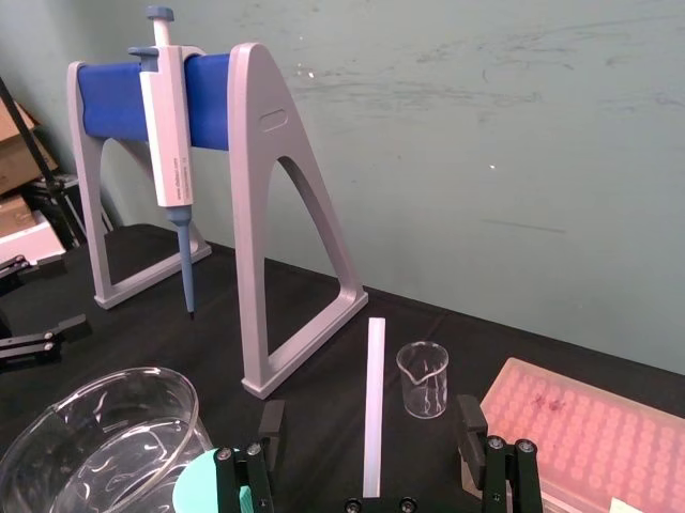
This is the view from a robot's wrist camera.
Figure out whether the spot at <302, 465> or the spot at <460, 339> is nearer the camera.
Answer: the spot at <302, 465>
For this image, determine the depth of the spot at <530, 21>.
Answer: 49.3 cm
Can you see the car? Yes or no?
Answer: no
